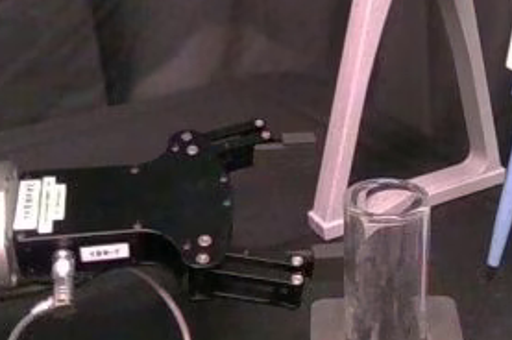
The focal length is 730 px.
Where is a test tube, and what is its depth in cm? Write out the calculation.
Location: (389, 215)
Edge pixels: (346, 325), (426, 323)
Size in the image = √((426 − 346)² + (325 − 323)²) = 80 px
Real size ≈ 1.5 cm
Depth = focal length × real size / size in the image = 730 × 1.5 / 80 = 13.7 cm
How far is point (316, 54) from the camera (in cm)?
85.0
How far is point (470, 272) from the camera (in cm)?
47.4
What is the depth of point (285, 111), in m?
0.732
